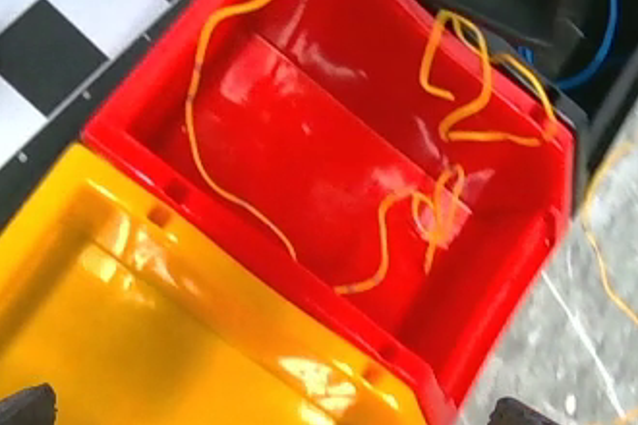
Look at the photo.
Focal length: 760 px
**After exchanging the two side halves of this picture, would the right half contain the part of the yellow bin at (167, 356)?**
yes

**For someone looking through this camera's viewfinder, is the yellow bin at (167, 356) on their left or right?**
left

